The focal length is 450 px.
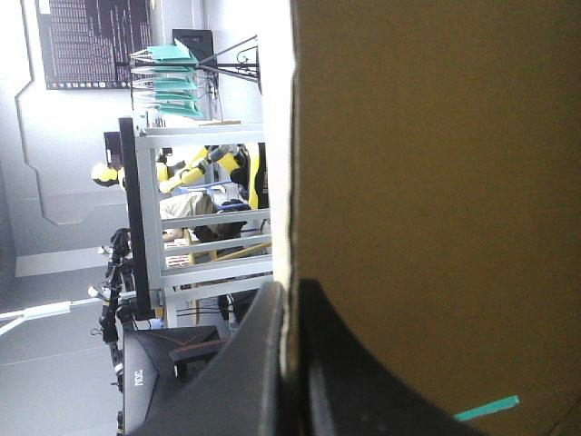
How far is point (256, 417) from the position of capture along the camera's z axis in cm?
6.2

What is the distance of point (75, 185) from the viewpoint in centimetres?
469.6

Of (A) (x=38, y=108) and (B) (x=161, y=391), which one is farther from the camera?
(A) (x=38, y=108)

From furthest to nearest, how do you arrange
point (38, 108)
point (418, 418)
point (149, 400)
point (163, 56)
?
point (38, 108) → point (163, 56) → point (149, 400) → point (418, 418)

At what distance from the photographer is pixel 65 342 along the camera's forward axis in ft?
11.777

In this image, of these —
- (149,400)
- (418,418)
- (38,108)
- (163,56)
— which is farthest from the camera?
(38,108)

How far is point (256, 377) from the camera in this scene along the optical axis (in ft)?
0.240

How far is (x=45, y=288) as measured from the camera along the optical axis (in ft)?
14.721

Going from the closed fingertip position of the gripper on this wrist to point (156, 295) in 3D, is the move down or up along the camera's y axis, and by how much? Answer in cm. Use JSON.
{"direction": "down", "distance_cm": 38.4}

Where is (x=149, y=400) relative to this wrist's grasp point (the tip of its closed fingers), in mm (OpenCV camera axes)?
(-438, 616, 1316)

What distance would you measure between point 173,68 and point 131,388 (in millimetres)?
2313

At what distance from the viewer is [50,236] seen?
4751mm

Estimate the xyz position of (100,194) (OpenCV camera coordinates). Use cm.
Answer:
(-198.0, -1.2, 479.3)

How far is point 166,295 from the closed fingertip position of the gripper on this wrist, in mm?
1919

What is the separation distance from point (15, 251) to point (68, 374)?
6.495 feet

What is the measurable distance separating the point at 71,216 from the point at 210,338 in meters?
3.572

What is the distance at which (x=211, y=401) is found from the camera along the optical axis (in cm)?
6.6

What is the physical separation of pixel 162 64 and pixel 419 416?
334.6cm

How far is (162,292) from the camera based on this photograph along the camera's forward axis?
6.250 feet

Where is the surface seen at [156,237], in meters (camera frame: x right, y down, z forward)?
(-0.510, 0.163, 1.760)

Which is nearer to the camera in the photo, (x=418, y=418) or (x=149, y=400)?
(x=418, y=418)

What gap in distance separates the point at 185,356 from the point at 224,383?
1605mm

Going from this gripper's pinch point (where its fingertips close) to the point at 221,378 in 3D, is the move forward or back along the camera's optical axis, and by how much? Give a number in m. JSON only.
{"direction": "back", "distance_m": 0.046}

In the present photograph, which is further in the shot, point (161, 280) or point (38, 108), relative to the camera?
point (38, 108)

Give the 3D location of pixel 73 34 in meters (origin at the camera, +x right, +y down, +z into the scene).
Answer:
(-2.093, -1.584, 4.460)

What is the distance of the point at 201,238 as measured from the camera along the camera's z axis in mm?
3212
